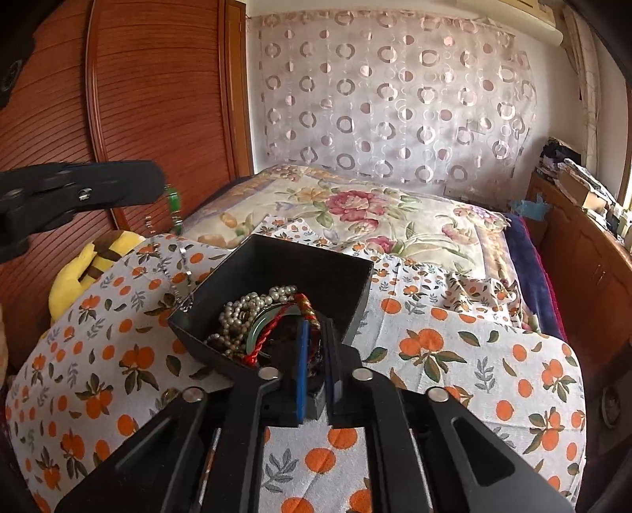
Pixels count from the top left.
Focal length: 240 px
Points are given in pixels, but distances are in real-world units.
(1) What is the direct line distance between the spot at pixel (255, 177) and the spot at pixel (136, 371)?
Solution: 120.7 cm.
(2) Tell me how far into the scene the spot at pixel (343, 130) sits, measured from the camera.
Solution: 173.1 cm.
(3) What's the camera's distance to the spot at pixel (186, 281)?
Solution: 27.6 cm.
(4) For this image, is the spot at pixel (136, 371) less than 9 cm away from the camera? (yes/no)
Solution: No.
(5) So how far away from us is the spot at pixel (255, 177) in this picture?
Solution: 122.3 cm.
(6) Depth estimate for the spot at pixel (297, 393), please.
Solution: 7.3 cm.
